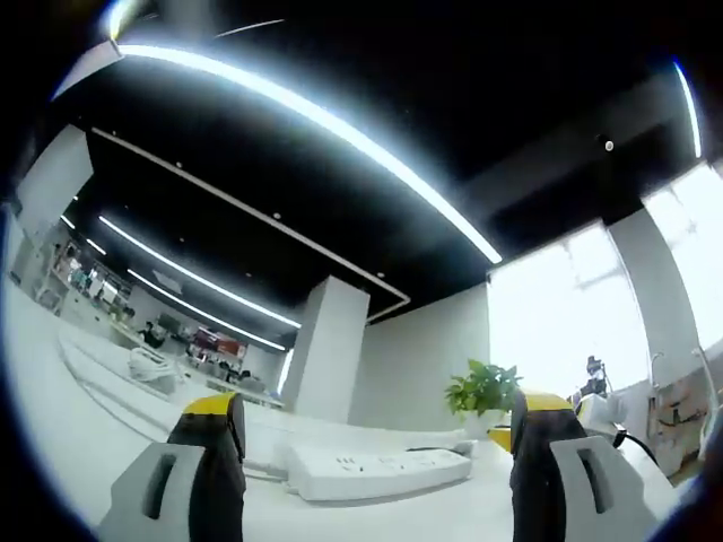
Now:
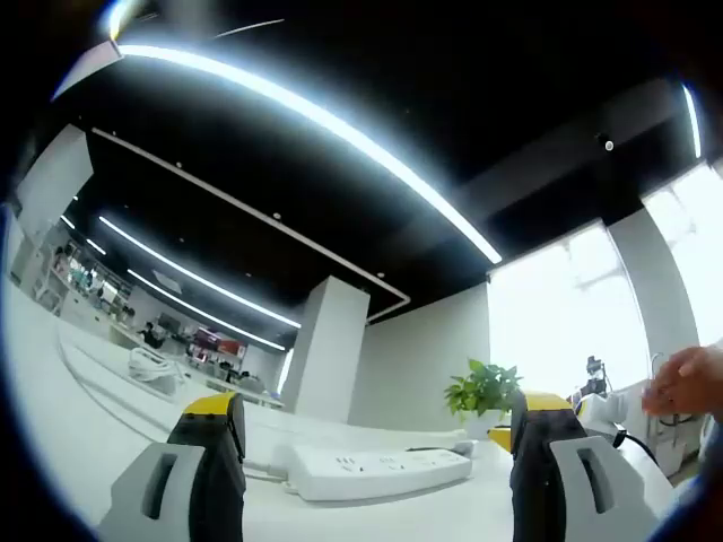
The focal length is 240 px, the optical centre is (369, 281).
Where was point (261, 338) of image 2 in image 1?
[261, 338]
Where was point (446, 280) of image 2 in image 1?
[446, 280]
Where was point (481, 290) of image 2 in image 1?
[481, 290]
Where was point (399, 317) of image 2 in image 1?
[399, 317]
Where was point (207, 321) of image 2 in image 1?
[207, 321]
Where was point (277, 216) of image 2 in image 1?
[277, 216]
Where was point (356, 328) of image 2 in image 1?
[356, 328]
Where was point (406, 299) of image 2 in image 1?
[406, 299]
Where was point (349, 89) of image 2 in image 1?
[349, 89]
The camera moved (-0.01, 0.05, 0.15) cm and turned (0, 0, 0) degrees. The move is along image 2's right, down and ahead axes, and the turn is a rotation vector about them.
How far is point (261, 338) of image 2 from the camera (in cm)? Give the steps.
In image 1: (261, 338)
Lens distortion: too large to triangulate
Depth ≈ 456.1 cm
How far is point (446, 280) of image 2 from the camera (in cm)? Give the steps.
In image 1: (446, 280)
Lens distortion: small
Corrected for the turn = (446, 280) rotated by (0, 0, 0) degrees = (446, 280)
Parallax in x = 446 - 446 = 0 px, too small to triangulate
Depth ≈ 289.5 cm
